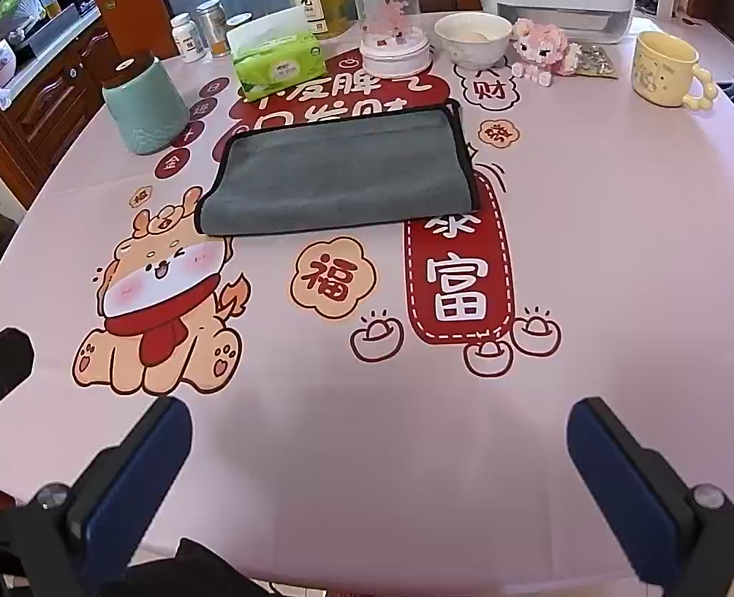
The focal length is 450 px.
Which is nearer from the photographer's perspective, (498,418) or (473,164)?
(498,418)

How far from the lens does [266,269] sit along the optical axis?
17.09 inches

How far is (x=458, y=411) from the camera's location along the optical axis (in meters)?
0.33

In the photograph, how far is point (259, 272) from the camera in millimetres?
434

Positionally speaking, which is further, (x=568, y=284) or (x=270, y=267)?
(x=270, y=267)

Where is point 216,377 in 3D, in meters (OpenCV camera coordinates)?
(-0.134, 0.071, 0.379)

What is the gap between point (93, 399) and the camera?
0.38 m

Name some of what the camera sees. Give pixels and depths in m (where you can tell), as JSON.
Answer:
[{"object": "pink tablecloth", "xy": [632, 242], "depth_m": 0.379}, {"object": "glass dome", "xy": [392, 22]}]

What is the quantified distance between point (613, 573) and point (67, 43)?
2122 millimetres

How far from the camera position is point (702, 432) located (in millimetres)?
274

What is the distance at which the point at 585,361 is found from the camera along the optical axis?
1.080 ft

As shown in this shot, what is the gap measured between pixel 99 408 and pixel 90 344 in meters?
0.08

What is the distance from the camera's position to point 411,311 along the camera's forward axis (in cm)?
38.3

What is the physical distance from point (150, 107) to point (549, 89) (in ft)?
1.85

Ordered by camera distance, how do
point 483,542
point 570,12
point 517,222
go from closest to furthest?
point 483,542
point 517,222
point 570,12

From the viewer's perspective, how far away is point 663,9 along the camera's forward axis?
2095mm

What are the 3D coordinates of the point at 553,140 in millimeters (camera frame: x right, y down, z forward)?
(221, -185, 473)

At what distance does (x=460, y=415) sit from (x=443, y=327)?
7.8 cm
